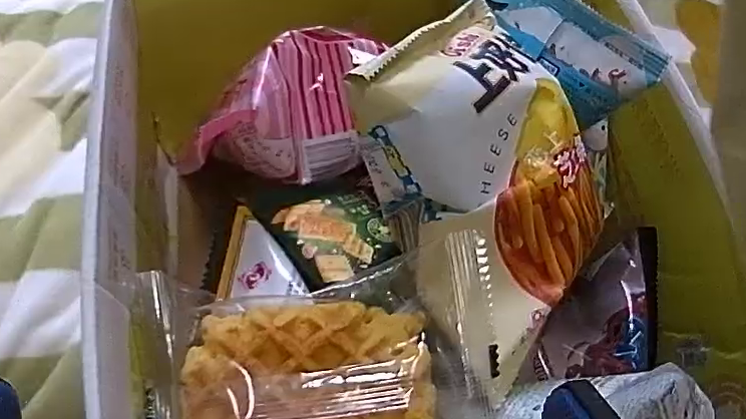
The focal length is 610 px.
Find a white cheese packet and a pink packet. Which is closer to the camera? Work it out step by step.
White cheese packet: pixel (446, 115), depth ~ 20.2 cm
Pink packet: pixel (286, 96), depth ~ 24.7 cm
Depths: 20.2 < 24.7
Answer: white cheese packet
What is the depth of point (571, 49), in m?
0.24
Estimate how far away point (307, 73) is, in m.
0.25
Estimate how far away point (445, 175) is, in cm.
20.5
